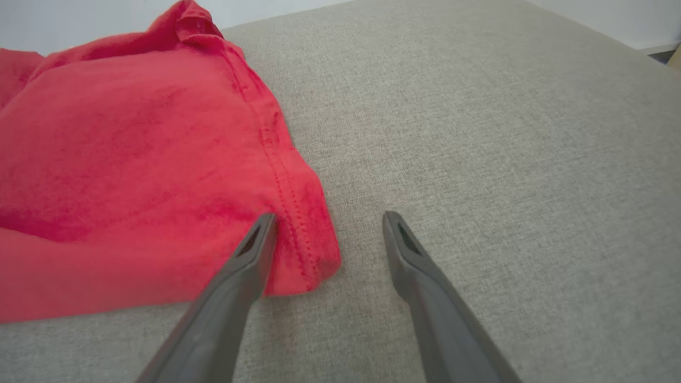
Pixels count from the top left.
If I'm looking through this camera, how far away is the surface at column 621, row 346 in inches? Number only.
3.4

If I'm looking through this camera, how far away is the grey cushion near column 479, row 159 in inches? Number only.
5.6

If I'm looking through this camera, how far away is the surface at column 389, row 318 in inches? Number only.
4.0

